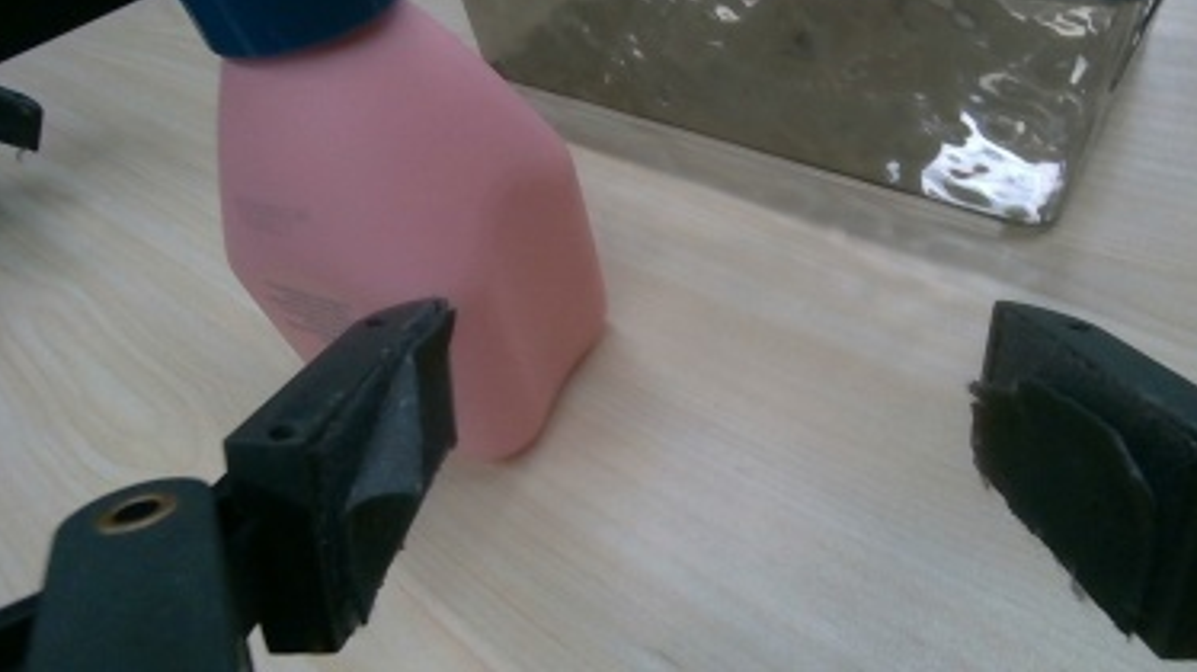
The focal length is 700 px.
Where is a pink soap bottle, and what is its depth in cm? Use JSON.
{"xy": [401, 200], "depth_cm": 13.4}
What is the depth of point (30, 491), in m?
0.21
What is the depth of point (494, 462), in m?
0.19
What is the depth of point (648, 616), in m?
0.16
